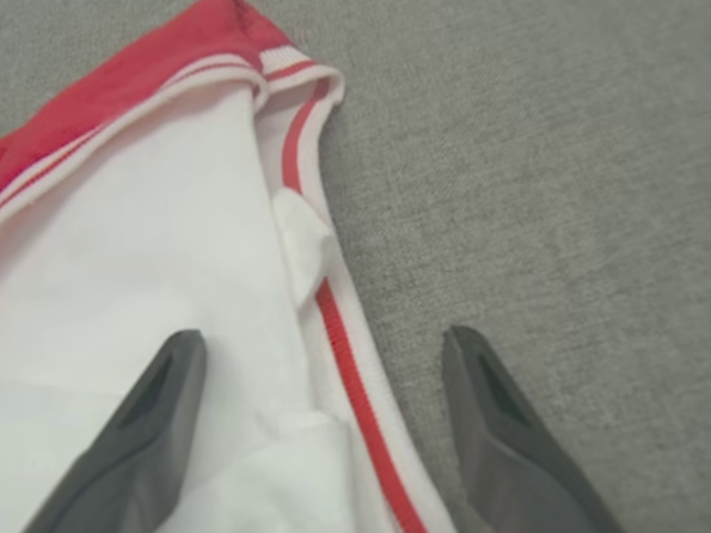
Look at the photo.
### For this image, determine the depth of the surface at x=386, y=57. Give it in cm.
15.0 cm

### Tell me the distance between the camera and the surface at x=234, y=234. Give it in cm.
10.9 cm

### From where this photo was taken, how far away is the surface at x=537, y=181, in cm?
12.4 cm

### camera to the surface at x=397, y=258 distance pls
Give it in cm.
12.3 cm

### If I drew a straight line from the surface at x=194, y=246 to the surface at x=386, y=57, how long would it be, in cm?
7.4 cm

### Between the surface at x=234, y=234 and the surface at x=397, y=258, what's the distance, in cm?
3.4 cm

### What's the camera depth reading for the surface at x=449, y=375, in cm?
10.0 cm

